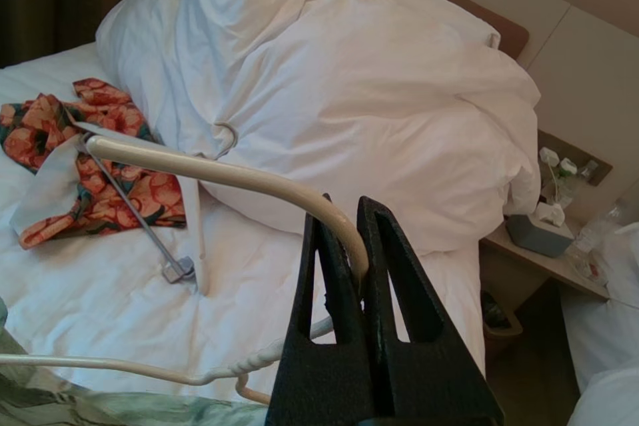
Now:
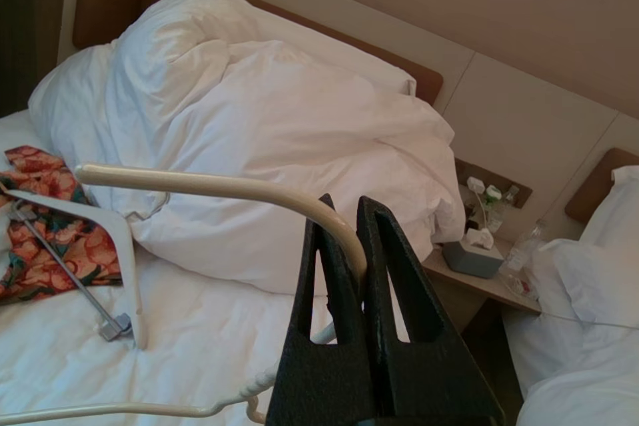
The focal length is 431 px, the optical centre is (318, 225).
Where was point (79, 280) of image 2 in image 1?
[143, 219]
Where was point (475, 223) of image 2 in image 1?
[543, 198]
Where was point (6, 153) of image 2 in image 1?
[74, 84]
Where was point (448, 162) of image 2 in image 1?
[531, 127]
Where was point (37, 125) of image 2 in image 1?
[104, 58]
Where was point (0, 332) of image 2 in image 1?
[68, 263]
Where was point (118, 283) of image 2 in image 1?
[181, 225]
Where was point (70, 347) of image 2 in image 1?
[134, 285]
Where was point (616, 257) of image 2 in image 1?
out of view
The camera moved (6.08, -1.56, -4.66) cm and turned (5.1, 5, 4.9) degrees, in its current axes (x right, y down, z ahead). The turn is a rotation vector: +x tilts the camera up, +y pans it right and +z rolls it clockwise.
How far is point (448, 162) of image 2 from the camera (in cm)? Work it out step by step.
Same point in image 1: (531, 127)
Lens distortion: small
Corrected for the turn = (531, 127) rotated by (-5.1, -5, -4.9) degrees = (476, 154)
Shift in x = 476 − 448 = 28 px
Pixels from centre = 476 − 318 = 158 px
Depth = (focal length × move right − pixels from centre × move ahead) ÷ shift = (431 × 6.08 − 158 × (-4.66)) ÷ 28 = (2620.48 − (-736.28)) ÷ 28 = 3356.76 ÷ 28 = 119.9 cm
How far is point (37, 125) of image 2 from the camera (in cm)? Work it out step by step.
Same point in image 1: (104, 58)
Lens distortion: small
Corrected for the turn = (104, 58) rotated by (-5.1, -5, -4.9) degrees = (50, 114)
Shift in x = 50 − 37 = 13 px
Pixels from centre = 50 − 318 = -268 px
Depth = (focal length × move right − pixels from centre × move ahead) ÷ shift = (431 × 6.08 − (-268) × (-4.66)) ÷ 13 = (2620.48 − 1248.88) ÷ 13 = 1371.6 ÷ 13 = 105.5 cm
